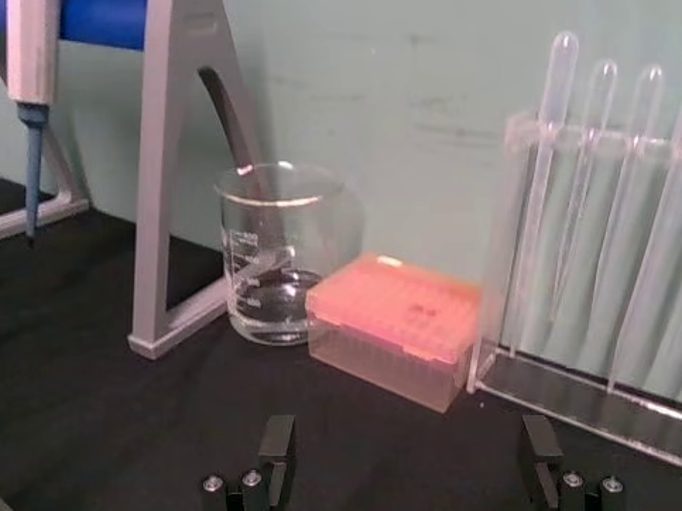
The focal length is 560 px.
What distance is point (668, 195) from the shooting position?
31.2 cm

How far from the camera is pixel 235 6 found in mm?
445

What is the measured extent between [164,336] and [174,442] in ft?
0.314

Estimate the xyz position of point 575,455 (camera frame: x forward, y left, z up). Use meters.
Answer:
(0.321, -0.140, -0.119)

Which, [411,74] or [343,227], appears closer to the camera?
[411,74]

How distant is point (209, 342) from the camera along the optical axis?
0.423 m

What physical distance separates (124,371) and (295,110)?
0.234 m

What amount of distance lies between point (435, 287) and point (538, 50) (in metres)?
0.171

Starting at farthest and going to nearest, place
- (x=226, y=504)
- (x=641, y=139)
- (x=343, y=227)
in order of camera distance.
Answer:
(x=343, y=227) > (x=641, y=139) > (x=226, y=504)

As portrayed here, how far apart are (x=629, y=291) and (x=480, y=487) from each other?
0.160 m

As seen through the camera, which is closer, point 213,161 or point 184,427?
point 184,427

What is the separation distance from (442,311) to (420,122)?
135 millimetres

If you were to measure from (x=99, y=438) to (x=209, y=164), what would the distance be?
0.891 feet

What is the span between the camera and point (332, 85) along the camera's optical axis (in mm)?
423

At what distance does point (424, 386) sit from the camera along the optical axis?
0.355 meters

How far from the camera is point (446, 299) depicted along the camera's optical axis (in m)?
0.384

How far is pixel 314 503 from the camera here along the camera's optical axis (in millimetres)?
294

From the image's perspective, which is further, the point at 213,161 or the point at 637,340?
the point at 213,161

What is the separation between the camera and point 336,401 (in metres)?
0.364

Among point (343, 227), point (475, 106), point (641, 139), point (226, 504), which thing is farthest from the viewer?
point (343, 227)

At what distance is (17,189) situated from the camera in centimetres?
69.7

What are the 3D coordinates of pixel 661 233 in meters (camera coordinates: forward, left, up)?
(0.322, -0.194, 0.013)

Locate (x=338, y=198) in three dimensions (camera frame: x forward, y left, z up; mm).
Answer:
(390, 1, 40)
